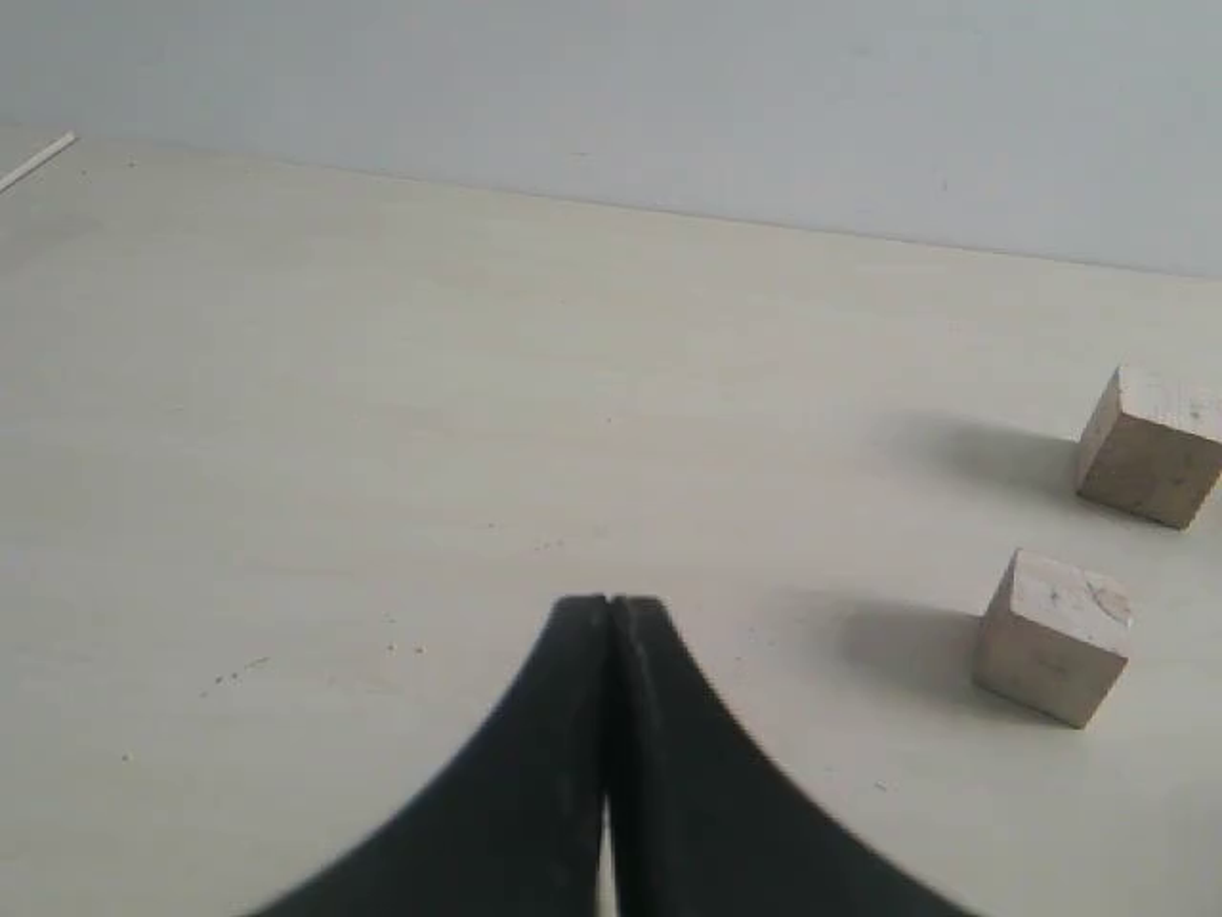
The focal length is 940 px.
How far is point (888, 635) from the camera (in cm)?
36.4
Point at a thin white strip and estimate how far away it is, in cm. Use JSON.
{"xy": [65, 142], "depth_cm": 64.6}
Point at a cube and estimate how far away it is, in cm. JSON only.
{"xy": [1054, 629], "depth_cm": 32.3}
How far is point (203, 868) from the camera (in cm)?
26.3
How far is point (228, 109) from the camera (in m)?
0.646
